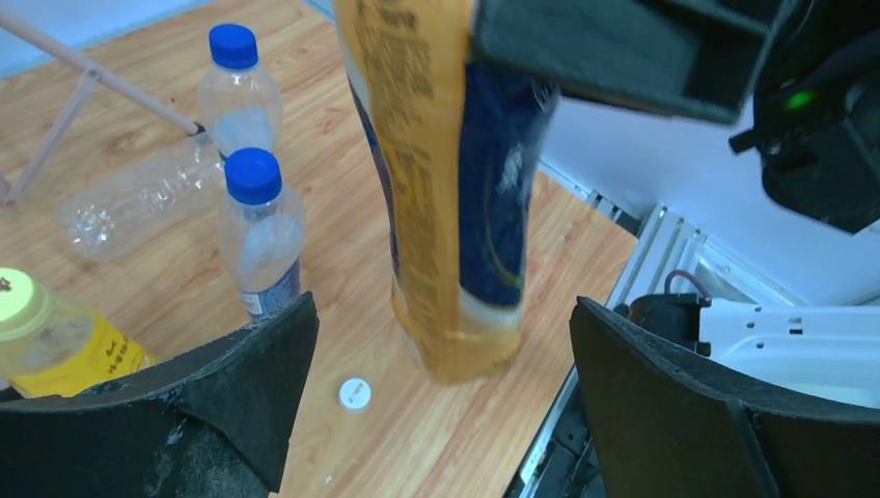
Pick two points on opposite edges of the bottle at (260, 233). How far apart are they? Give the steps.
Physical size ~ 5.5 cm
Opposite edges: (218, 229), (304, 238)
Apparent size = sqrt((304 - 218)**2 + (238 - 229)**2) = 86 px
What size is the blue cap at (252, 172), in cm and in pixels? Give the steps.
Physical size ~ 3.2 cm
Opposite edges: (249, 149), (257, 204)
Apparent size = sqrt((257 - 249)**2 + (204 - 149)**2) = 56 px
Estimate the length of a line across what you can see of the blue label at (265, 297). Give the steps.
Physical size ~ 4.6 cm
Opposite edges: (247, 308), (299, 277)
Apparent size = sqrt((299 - 247)**2 + (308 - 277)**2) = 61 px
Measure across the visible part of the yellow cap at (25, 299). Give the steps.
Physical size ~ 2.9 cm
Opposite edges: (25, 274), (25, 335)
Apparent size = 335 - 274 = 61 px
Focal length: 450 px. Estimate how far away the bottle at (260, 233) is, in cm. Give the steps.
Distance = focal length * physical size / apparent size = 450 * 5.5 / 86 = 28.8 cm
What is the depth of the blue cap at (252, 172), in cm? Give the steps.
Distance = focal length * physical size / apparent size = 450 * 3.2 / 56 = 25.7 cm
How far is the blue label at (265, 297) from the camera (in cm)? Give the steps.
Distance = focal length * physical size / apparent size = 450 * 4.6 / 61 = 33.9 cm
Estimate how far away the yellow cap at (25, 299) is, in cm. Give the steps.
Distance = focal length * physical size / apparent size = 450 * 2.9 / 61 = 21.4 cm
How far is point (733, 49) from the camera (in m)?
0.12
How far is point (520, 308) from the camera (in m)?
0.18
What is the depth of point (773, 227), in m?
0.62
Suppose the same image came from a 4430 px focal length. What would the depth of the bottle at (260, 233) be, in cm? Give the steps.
Distance = focal length * physical size / apparent size = 4430 * 5.5 / 86 = 283.3 cm
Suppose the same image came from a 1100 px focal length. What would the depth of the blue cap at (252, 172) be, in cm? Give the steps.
Distance = focal length * physical size / apparent size = 1100 * 3.2 / 56 = 62.9 cm
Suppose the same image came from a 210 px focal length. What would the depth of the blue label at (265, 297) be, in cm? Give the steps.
Distance = focal length * physical size / apparent size = 210 * 4.6 / 61 = 15.8 cm
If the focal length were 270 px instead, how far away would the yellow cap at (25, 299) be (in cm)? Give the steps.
Distance = focal length * physical size / apparent size = 270 * 2.9 / 61 = 12.8 cm
